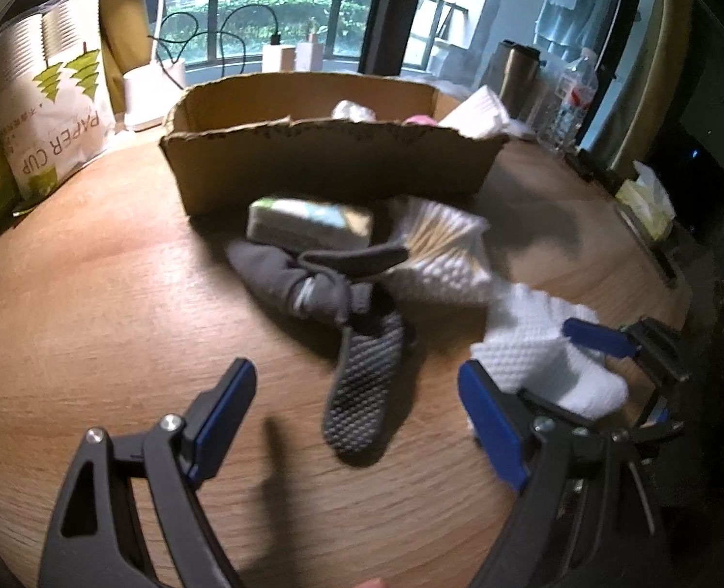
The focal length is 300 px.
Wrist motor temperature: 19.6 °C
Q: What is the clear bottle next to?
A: A metallic tumbler.
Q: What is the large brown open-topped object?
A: It is a cardboard box.
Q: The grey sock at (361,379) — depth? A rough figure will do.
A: 126mm
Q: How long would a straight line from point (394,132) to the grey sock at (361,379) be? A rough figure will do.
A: 149mm
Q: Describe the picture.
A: Gripper jaws with blue pads reach over a wooden table holding dark and white fabric items, small packets and an open box, with windows behind.
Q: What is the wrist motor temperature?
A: 19.6 °C
